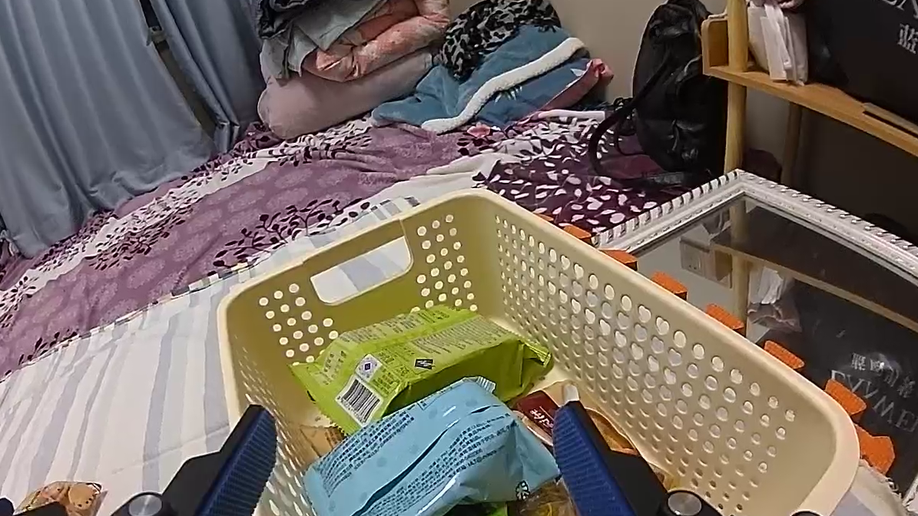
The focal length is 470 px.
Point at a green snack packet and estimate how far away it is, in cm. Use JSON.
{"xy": [376, 370], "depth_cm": 24.2}
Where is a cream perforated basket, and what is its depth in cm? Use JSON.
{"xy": [747, 432], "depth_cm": 15.3}
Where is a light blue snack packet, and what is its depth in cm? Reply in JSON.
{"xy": [456, 446], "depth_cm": 17.1}
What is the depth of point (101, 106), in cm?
124.1
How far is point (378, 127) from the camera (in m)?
1.268
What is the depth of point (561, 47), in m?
1.061
